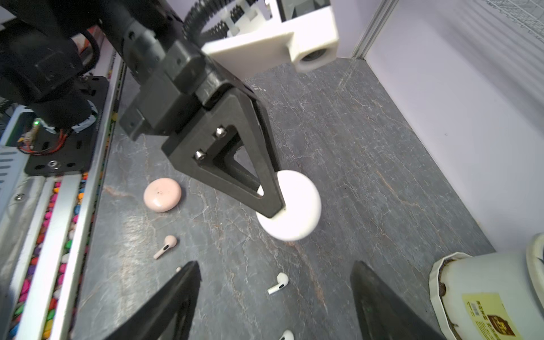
**Question:** Is the white earbud at (282, 276) leftwards compared to the claw? Write 1 for yes and 0 for no.
**Answer:** 0

**Question:** How far ahead, along the approach direction, is the white earbud at (282, 276) from the gripper fingers, in centimeters?
**Answer:** 11.7

